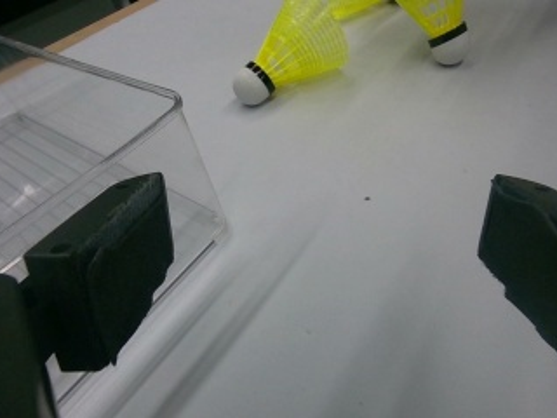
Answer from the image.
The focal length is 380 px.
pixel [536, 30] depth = 286 mm
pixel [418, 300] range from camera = 157 mm
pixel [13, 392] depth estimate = 48 mm
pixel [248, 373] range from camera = 150 mm
